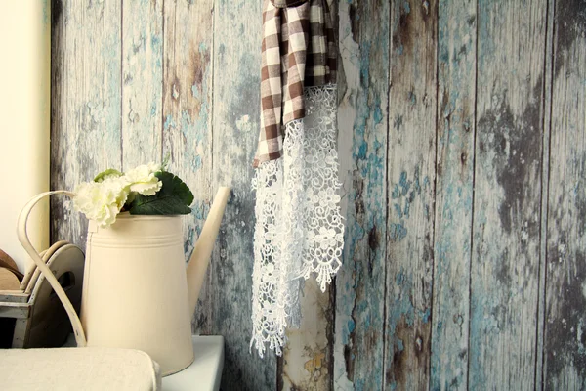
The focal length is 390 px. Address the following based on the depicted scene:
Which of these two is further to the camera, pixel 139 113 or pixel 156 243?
pixel 139 113

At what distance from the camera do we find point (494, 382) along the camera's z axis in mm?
1059

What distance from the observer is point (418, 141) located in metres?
1.06

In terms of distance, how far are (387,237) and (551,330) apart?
19.9 inches

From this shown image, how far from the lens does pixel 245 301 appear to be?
1.05 meters

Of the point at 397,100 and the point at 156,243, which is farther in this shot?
the point at 397,100

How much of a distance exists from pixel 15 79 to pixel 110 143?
273 millimetres

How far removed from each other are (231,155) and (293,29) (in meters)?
0.37

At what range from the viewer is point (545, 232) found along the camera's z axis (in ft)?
3.45

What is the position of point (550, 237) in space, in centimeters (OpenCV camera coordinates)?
(69, 11, 105)

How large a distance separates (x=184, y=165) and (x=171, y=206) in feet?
0.97

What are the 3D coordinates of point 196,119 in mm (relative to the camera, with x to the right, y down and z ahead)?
(-255, -201, 1038)

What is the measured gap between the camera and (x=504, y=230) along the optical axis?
1.05m

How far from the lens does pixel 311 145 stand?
0.87 meters

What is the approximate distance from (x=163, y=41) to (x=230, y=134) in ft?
0.99

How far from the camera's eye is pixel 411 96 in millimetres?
1056

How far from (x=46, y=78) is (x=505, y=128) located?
3.96 feet

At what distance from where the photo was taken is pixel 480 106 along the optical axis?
3.45ft

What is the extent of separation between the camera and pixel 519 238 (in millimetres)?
1054

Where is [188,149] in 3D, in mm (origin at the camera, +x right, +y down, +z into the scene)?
(-276, -123, 1040)

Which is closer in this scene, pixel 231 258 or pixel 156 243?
pixel 156 243
